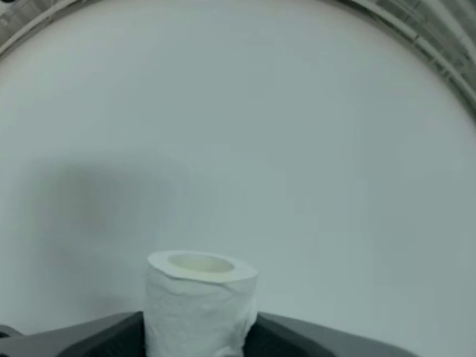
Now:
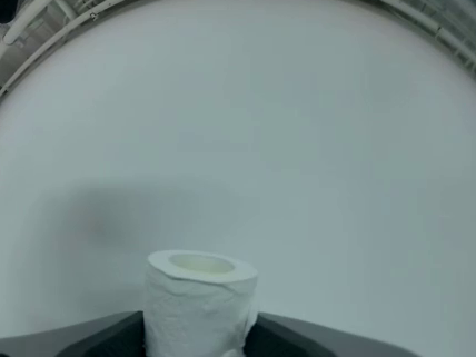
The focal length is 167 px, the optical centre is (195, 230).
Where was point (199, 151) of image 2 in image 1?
[177, 123]
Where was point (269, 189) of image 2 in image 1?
[234, 154]
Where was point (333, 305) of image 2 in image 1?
[290, 250]
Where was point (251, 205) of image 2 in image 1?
[219, 165]
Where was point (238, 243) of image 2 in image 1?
[207, 195]
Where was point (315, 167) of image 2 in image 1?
[273, 138]
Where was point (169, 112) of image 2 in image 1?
[152, 91]
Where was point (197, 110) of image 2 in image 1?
[177, 90]
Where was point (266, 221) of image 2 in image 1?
[230, 178]
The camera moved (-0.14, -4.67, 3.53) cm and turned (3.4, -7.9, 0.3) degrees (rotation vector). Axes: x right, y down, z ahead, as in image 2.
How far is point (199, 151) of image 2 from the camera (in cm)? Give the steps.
Match in image 1: (177, 123)
Lens distortion: too large to triangulate
Estimated depth ≈ 20.1 cm
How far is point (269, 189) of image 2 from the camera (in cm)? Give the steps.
Match in image 1: (234, 154)
Lens distortion: too large to triangulate
Estimated depth ≈ 17.7 cm
